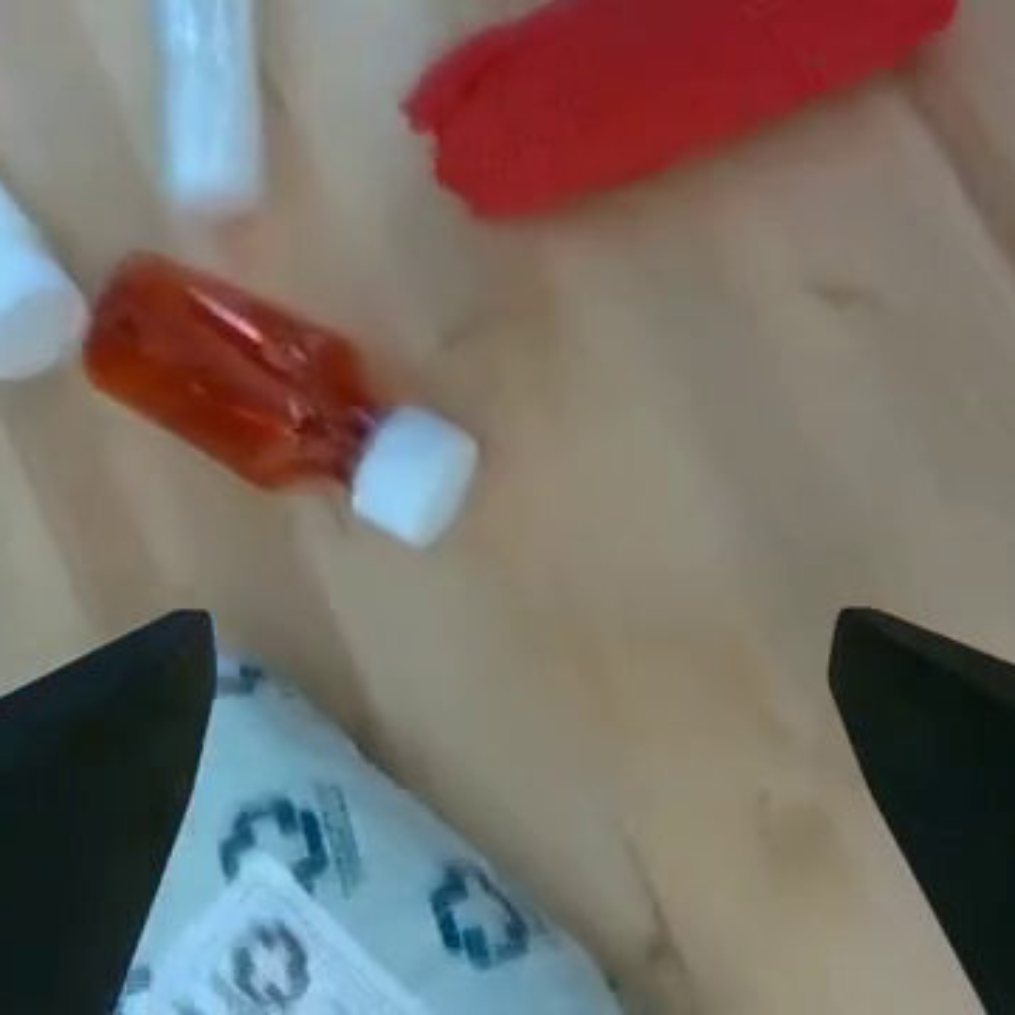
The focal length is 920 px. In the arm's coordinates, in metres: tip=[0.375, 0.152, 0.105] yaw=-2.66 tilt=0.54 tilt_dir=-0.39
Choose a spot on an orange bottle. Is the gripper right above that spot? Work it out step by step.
Orange bottle: pixel (204, 356)
Spot straight below the gripper: (680, 611)
Gap right in the picture ≈ -0.108 m
Gap up in the picture ≈ 0.061 m
Picture right, in the arm's axes = (cos(yaw), sin(yaw)) = (cos(-2.66), sin(-2.66)) = (-0.886, -0.463)
Picture up, in the arm's axes = (-sin(yaw), cos(yaw)) = (0.463, -0.886)
Move = gap right × picture right + gap up × picture up = -0.108 × (-0.886, -0.463) + 0.061 × (0.463, -0.886) = (0.124, -0.004) m
Target = tip + move = (0.375, 0.152) + (0.124, -0.004) = (0.499, 0.148) m
Distance to move = √(0.124² + (-0.004)²) = 0.124 m
Lined up (within 0.02 m)? 0.124 ≥ 0.02, so no
